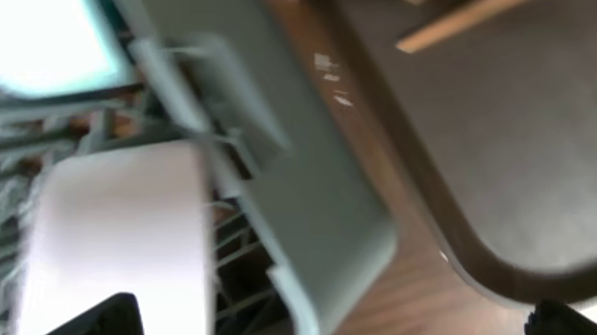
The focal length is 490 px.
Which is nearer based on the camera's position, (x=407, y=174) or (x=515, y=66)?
(x=515, y=66)

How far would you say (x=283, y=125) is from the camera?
0.215m

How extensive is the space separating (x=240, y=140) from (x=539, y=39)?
5.49 inches

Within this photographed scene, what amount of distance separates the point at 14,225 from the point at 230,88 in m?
0.237

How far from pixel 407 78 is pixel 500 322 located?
13.6 cm

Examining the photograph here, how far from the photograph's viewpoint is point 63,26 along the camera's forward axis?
18.2 centimetres

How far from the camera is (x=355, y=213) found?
0.753 feet

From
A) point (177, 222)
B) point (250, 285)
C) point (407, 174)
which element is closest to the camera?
point (177, 222)

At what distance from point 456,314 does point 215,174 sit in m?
0.160

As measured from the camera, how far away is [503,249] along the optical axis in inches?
9.22

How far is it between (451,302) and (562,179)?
87 millimetres

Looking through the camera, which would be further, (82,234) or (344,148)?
(344,148)

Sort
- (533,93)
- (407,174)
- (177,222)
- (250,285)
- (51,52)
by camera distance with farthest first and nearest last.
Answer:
1. (250,285)
2. (407,174)
3. (533,93)
4. (51,52)
5. (177,222)

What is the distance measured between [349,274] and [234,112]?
0.083 metres

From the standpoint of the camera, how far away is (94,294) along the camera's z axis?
6.22 inches

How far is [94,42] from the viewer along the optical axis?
190 millimetres

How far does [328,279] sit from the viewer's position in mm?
188

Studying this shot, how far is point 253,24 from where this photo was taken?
0.238 meters

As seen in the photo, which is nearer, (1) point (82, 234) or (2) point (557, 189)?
(1) point (82, 234)

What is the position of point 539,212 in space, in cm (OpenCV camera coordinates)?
(11.5, 2.1, 22.3)

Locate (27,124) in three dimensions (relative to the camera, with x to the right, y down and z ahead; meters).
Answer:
(-0.176, -0.028, 0.327)

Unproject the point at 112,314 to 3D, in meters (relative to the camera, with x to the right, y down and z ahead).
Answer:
(-0.032, 0.026, 0.088)

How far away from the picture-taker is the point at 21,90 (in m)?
0.213
